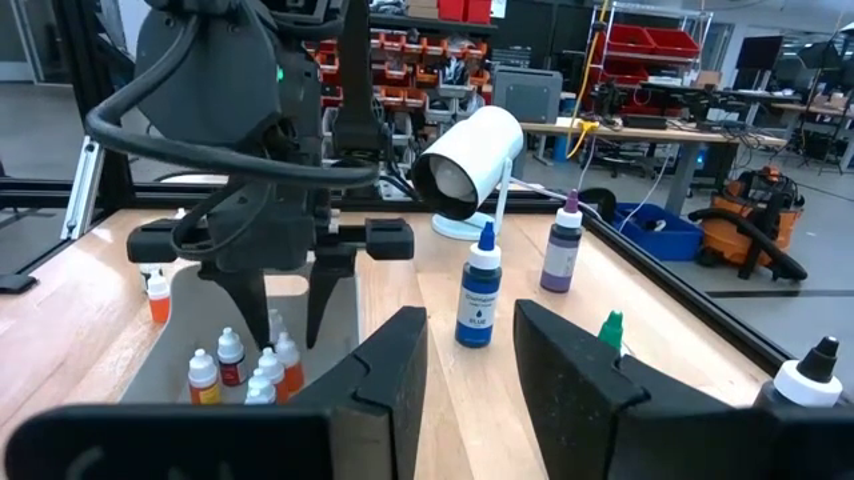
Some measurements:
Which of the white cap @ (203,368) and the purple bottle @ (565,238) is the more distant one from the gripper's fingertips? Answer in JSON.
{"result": "purple bottle"}
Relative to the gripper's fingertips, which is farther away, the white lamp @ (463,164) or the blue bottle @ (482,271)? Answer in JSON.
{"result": "white lamp"}
